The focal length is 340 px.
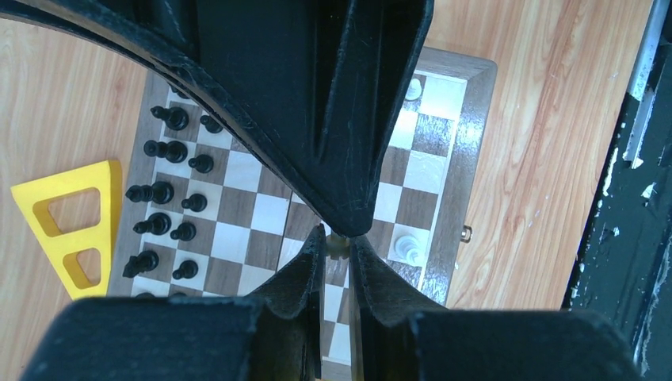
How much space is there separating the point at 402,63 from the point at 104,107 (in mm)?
328

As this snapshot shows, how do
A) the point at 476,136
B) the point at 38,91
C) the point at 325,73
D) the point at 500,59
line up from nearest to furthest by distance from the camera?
the point at 325,73, the point at 476,136, the point at 500,59, the point at 38,91

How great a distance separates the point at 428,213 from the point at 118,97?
0.987 ft

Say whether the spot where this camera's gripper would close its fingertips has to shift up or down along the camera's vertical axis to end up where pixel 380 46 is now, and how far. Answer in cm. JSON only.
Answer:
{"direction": "up", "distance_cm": 6.1}

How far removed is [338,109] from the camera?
0.101 m

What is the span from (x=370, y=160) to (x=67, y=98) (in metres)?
0.346

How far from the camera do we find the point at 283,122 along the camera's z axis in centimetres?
9.3

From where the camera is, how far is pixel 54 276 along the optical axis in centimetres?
32.5

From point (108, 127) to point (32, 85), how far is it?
0.274 feet

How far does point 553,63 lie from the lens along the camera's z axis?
0.298 m

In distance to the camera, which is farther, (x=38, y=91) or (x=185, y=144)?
(x=38, y=91)

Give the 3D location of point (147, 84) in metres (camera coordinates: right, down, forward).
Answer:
(-0.166, -0.093, 0.290)

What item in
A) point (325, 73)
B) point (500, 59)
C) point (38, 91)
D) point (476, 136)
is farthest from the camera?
point (38, 91)

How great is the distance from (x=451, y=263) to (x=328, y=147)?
214mm

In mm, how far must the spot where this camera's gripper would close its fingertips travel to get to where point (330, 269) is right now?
145

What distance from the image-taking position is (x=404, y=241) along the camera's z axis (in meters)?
0.277

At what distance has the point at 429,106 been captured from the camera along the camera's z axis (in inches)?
10.98

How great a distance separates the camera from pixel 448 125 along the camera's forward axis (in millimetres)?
279

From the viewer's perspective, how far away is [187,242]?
29.2cm

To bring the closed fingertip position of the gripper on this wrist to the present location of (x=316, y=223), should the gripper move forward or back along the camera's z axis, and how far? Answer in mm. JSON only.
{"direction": "forward", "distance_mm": 136}

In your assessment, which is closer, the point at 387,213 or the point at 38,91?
the point at 387,213

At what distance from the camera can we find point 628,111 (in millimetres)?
296

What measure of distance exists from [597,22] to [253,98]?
1.136 ft

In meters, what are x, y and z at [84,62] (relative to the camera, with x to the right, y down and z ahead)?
(-0.241, -0.123, 0.317)

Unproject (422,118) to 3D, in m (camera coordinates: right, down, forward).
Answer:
(0.066, -0.061, 0.280)

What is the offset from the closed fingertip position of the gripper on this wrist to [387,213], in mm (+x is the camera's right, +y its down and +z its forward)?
(38, -1, 134)
